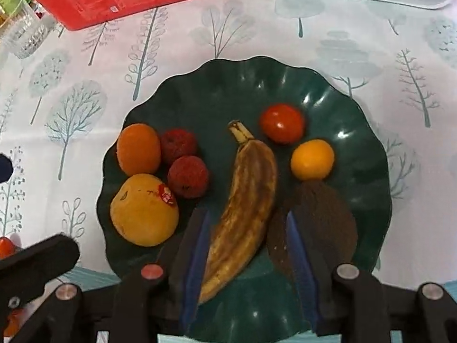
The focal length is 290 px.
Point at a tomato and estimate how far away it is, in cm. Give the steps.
Pixel: (282, 121)
Edges: (260, 123), (304, 123)
Size in pixels = 304 - 260 = 44 px
True size ≈ 3.6 cm
Distance from the camera = focal length * true size / size in pixels = 290 * 3.6 / 44 = 23.7 cm
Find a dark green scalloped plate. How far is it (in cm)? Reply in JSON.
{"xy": [256, 310], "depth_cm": 18.7}
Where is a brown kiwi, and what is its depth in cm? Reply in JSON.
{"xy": [332, 217], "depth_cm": 16.9}
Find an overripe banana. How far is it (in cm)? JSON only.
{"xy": [237, 235], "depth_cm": 18.8}
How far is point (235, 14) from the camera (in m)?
0.323
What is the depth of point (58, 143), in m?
0.289
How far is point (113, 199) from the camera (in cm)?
20.8
